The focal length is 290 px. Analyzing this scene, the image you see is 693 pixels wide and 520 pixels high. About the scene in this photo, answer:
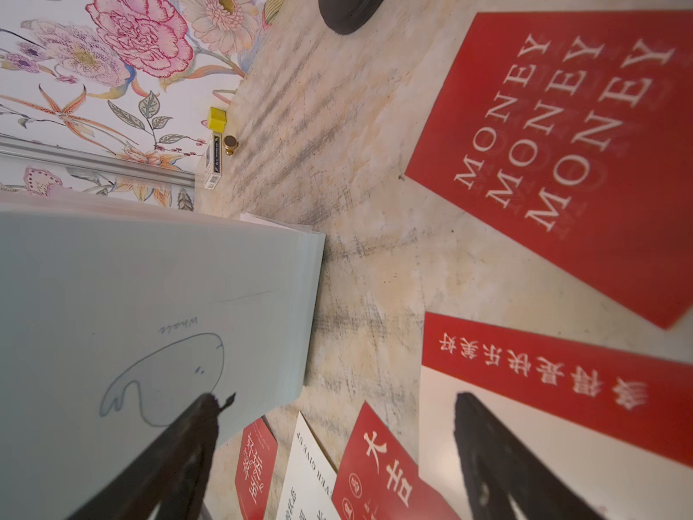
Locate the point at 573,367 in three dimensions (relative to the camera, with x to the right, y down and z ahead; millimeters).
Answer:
(95, 42, 128)

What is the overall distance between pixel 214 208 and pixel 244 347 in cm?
47.1

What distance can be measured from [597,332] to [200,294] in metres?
0.200

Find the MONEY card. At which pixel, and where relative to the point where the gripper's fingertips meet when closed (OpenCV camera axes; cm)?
(581, 148), offset (10.4, -9.2, 3.0)

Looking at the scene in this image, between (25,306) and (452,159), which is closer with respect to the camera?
(25,306)

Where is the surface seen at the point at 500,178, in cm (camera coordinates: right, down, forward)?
(8.0, -4.0, 15.3)

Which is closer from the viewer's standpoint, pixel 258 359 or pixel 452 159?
pixel 452 159

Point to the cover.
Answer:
(109, 323)

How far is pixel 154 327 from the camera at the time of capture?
0.161 meters

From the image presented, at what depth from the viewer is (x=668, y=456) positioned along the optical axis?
10.7cm

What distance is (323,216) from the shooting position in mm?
280

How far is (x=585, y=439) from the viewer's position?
12.4 cm

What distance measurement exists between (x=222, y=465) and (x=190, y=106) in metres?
0.610

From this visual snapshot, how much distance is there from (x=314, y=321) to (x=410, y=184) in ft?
0.504

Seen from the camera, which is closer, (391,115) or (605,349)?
(605,349)

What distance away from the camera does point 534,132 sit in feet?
0.463

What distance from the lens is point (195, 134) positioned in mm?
640

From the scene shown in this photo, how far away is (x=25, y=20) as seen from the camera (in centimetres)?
36.4

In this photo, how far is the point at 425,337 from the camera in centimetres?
18.3
